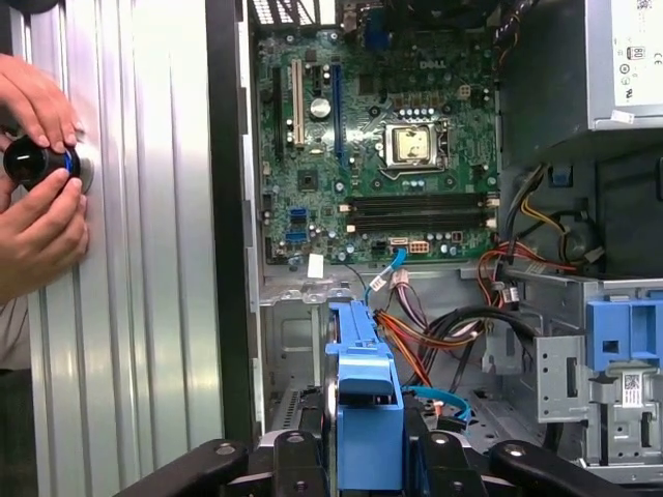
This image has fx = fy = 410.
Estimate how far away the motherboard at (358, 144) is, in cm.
43.1
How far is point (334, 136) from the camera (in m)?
0.429
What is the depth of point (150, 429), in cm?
46.2
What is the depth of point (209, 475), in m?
0.096
